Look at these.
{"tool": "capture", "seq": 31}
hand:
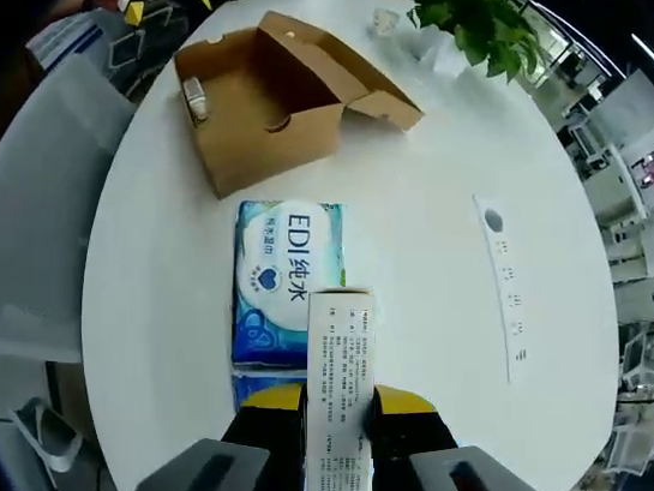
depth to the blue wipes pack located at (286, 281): 19 centimetres.
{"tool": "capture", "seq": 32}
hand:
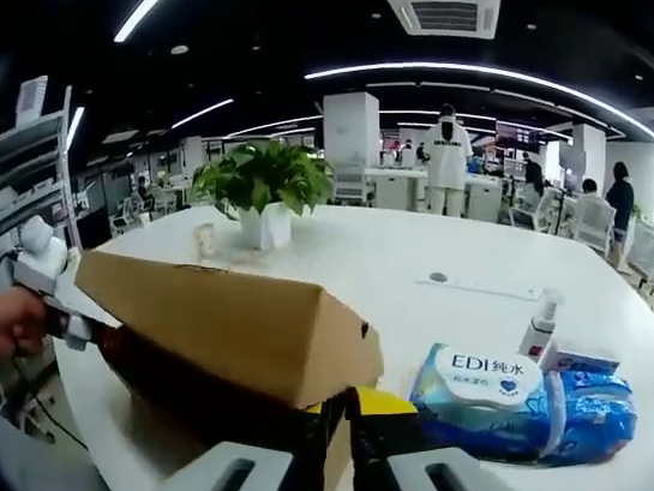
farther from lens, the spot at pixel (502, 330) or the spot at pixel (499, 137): The spot at pixel (499, 137).
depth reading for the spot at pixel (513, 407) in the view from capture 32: 13 centimetres.
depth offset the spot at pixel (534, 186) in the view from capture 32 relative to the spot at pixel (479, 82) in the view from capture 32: -154 centimetres.
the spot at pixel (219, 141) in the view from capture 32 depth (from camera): 557 centimetres.
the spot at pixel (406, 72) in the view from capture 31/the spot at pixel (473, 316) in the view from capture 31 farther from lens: The spot at pixel (406, 72) in the view from capture 31.
